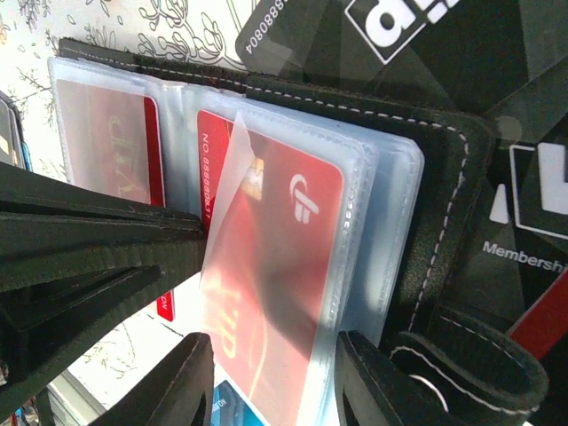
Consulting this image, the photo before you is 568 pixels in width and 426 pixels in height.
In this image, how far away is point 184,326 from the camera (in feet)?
0.498

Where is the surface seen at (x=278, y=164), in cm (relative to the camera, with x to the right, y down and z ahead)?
(-0.1, -1.1, 8.6)

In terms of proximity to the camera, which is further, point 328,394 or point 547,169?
point 328,394

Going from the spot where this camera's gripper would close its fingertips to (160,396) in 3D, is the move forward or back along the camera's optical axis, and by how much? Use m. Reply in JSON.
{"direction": "back", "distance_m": 0.033}

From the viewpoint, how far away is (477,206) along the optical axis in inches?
2.98

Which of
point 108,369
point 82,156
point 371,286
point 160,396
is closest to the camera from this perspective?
point 160,396

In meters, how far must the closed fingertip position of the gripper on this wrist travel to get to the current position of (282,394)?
0.020

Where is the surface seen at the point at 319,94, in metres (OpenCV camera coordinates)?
(0.008, -0.026, 0.084)

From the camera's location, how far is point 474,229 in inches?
3.04

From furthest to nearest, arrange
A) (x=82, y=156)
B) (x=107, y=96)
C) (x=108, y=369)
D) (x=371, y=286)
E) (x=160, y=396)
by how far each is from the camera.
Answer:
(x=108, y=369)
(x=82, y=156)
(x=107, y=96)
(x=371, y=286)
(x=160, y=396)

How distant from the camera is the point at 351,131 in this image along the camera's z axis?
0.077 meters

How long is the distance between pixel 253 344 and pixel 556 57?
0.096 metres

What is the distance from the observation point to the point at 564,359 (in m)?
0.073

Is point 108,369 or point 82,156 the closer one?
point 82,156

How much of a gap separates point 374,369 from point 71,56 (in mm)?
156

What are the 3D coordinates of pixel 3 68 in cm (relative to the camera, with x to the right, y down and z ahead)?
(-14.4, -7.4, 19.0)

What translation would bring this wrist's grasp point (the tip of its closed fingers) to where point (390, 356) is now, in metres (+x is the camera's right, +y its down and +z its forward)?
(0.025, -0.003, -0.010)

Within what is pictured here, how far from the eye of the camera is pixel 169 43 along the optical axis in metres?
0.115

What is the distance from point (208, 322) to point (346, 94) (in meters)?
0.087

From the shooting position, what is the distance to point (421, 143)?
0.074 meters

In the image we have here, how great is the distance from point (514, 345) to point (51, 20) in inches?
7.45

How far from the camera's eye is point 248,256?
10.3 centimetres

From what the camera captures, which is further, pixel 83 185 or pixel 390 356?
pixel 83 185

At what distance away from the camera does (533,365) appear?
73 mm

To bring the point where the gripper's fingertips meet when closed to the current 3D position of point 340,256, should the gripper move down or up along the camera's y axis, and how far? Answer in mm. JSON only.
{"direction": "up", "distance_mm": 26}

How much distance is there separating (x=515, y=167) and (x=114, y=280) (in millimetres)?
110
